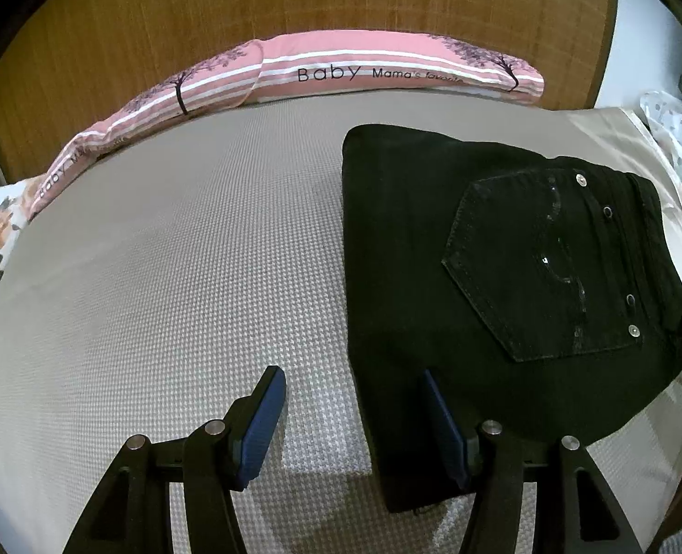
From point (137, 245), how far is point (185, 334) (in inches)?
4.78

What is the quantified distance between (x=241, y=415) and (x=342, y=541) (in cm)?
7.7

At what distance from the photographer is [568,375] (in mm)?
106

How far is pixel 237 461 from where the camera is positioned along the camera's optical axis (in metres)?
0.065

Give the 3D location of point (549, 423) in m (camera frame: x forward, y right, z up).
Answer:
(0.095, 0.100, -0.069)

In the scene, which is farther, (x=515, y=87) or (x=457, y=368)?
(x=515, y=87)

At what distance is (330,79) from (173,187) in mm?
286

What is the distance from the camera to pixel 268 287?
16.9cm

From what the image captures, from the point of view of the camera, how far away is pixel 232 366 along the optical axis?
0.139m

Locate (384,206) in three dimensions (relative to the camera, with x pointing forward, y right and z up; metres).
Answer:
(0.160, 0.025, 0.041)

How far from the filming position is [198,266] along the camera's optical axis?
183mm

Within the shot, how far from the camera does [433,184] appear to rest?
16.2cm

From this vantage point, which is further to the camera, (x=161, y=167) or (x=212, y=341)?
(x=161, y=167)

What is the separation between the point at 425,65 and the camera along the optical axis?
1.179ft

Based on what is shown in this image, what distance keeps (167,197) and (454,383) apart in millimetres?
293

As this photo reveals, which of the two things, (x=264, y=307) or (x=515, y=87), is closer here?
(x=264, y=307)

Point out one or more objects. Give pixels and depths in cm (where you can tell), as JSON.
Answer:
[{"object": "pink striped pillow", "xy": [331, 77], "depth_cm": 36.3}, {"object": "black pants", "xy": [497, 280], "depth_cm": 13.5}, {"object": "white dotted cloth", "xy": [678, 141]}, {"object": "grey mattress", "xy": [165, 280], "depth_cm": 17.8}, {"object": "wooden headboard", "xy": [211, 26]}]

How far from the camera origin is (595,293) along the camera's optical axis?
0.398 ft
